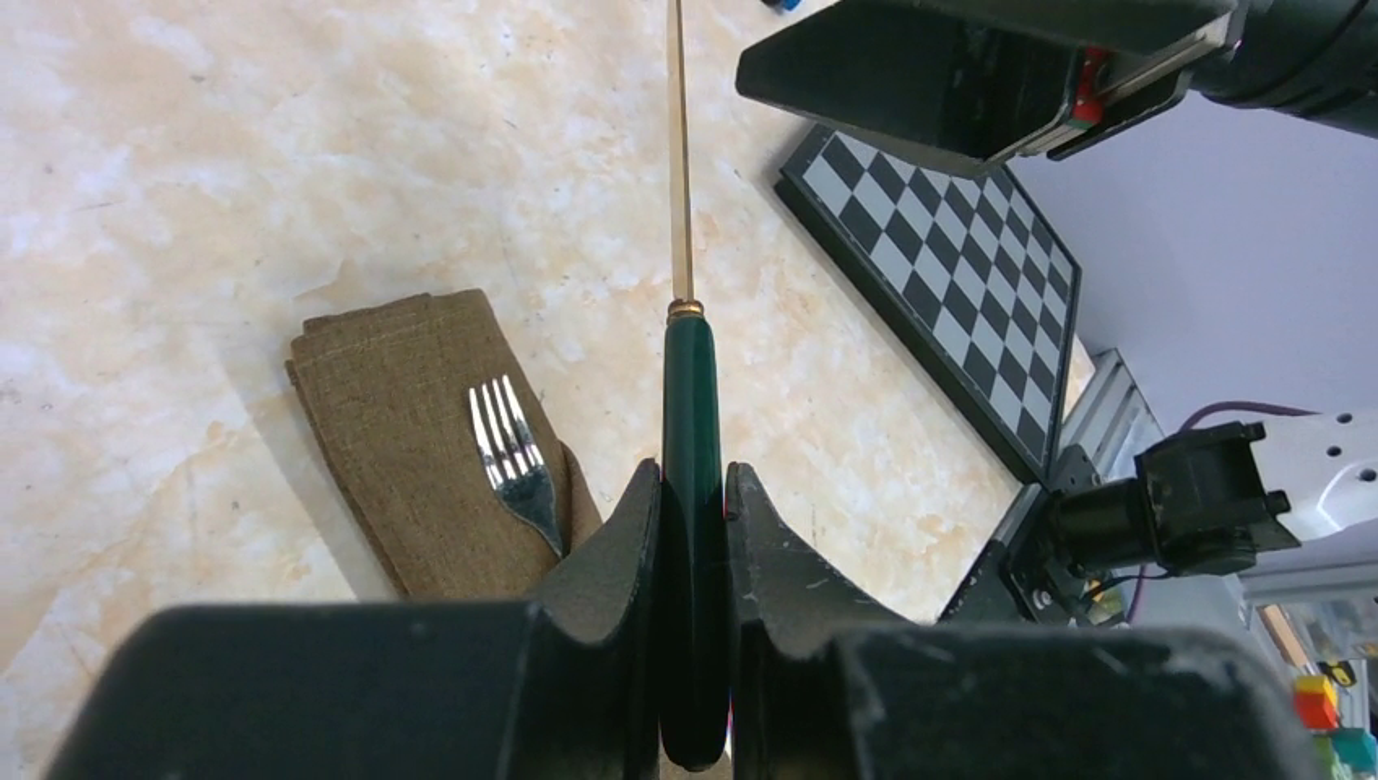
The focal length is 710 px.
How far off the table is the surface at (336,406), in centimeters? 3.0
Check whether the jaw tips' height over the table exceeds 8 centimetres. Yes
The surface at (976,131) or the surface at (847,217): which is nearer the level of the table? surface at (847,217)
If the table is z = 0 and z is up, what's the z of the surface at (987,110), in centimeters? 19.6
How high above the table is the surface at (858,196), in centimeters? 2.1
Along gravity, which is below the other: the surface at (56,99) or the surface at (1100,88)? surface at (56,99)
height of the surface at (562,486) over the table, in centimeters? 1.8
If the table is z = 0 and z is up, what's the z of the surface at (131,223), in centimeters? 0.0
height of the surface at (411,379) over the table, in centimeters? 2.8
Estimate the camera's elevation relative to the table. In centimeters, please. 26.9
